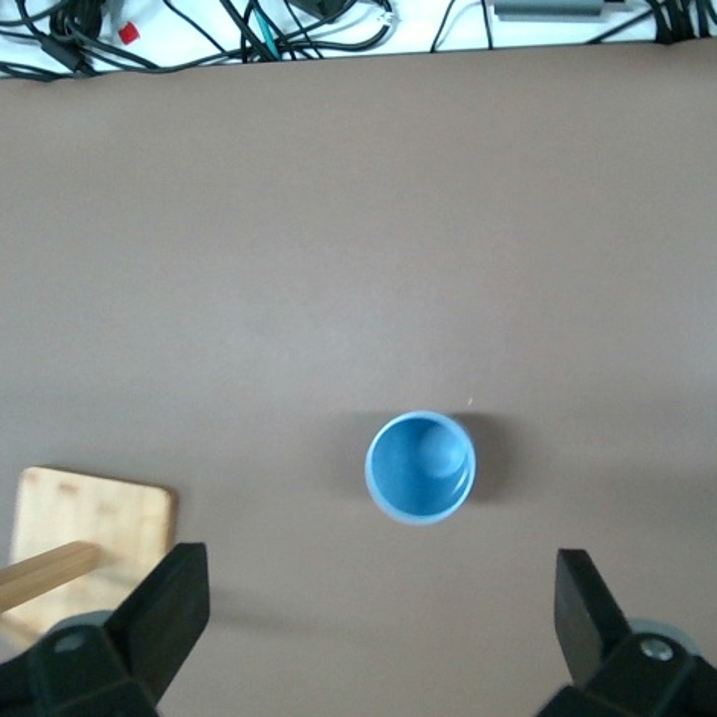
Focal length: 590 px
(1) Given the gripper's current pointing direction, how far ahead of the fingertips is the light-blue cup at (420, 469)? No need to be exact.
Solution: 359 mm
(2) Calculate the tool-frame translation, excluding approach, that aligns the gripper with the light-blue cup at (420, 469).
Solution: 10 mm right and 69 mm down
